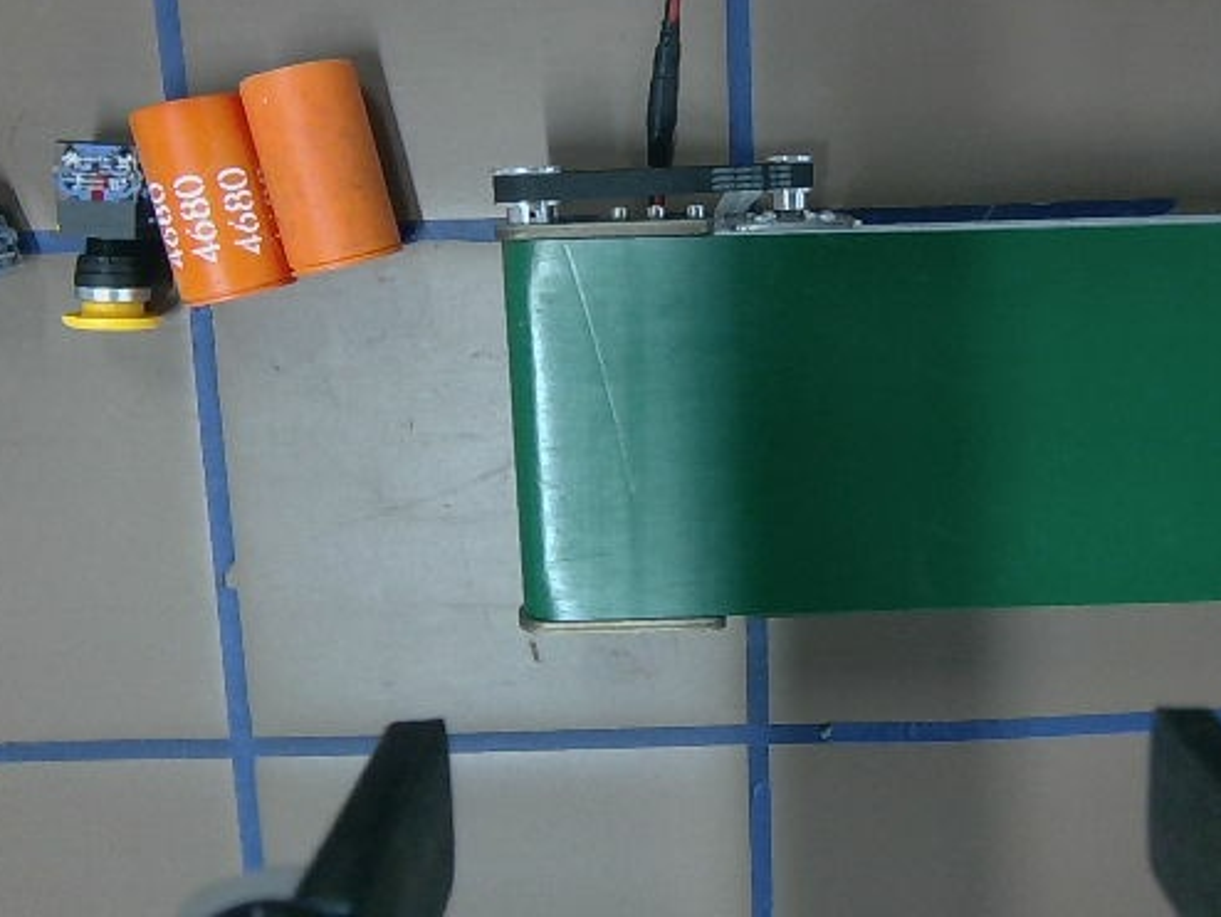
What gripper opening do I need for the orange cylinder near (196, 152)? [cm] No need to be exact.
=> 4 centimetres.
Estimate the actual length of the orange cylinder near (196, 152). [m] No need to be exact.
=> 0.08 metres.
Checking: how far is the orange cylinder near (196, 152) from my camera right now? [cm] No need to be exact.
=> 45 centimetres.
